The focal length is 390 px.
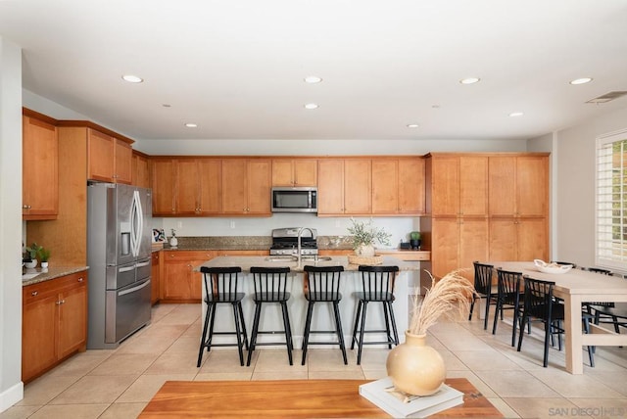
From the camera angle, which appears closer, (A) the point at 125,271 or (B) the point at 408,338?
(B) the point at 408,338

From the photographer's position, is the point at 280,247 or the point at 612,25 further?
the point at 280,247

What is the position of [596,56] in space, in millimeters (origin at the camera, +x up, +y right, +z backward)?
(1195, 2203, -3010)

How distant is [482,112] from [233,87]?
9.73 feet

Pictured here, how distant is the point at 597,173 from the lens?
4934 mm

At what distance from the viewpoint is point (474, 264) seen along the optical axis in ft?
15.8

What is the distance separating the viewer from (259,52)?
2945 mm

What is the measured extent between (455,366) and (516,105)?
2.93m

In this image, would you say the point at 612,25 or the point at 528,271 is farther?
the point at 528,271

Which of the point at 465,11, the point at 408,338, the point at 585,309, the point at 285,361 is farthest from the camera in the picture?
the point at 585,309

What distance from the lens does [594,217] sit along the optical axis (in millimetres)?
4996

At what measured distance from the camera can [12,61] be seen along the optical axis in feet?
9.12

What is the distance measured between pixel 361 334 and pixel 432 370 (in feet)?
7.01

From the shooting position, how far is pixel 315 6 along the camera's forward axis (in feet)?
7.50

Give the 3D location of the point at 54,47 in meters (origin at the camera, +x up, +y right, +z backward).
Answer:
(1.20, -1.91, -2.85)

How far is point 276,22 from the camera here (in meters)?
2.48

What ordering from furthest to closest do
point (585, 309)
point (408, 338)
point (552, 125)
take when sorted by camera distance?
point (552, 125), point (585, 309), point (408, 338)

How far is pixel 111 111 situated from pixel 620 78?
5.31 metres

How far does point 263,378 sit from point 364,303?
1.10m

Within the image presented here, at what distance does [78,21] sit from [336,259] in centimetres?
304

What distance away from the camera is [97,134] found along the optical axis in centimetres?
402

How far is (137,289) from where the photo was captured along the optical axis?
4.36 m

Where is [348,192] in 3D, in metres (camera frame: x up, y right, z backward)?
(0.28, 0.56, -6.20)
